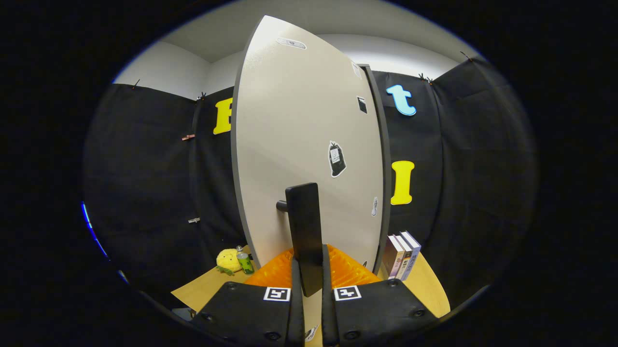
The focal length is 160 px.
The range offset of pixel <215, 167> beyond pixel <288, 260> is 0.777 m.
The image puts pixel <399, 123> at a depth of 0.781 m.
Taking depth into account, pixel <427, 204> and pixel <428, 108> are 0.736 m apart.
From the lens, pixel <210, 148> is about 0.879 m away.
